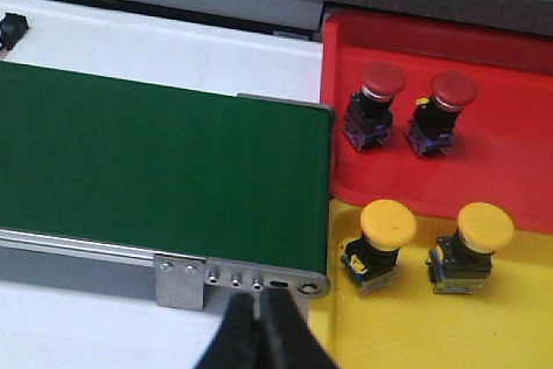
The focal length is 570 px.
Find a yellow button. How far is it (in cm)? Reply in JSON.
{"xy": [389, 222], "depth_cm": 38.3}
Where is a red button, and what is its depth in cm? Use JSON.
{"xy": [383, 78], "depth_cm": 47.1}
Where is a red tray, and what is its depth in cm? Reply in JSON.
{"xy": [541, 151], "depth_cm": 54.2}
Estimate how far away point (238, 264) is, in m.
0.362
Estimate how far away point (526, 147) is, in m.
0.543
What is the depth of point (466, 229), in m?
0.388
